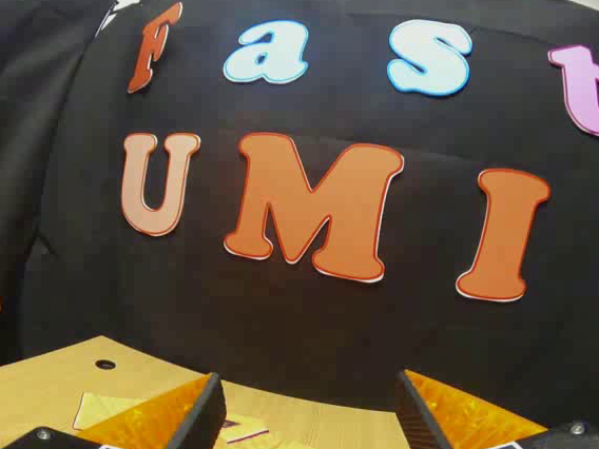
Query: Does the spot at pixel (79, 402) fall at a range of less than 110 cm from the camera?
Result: yes
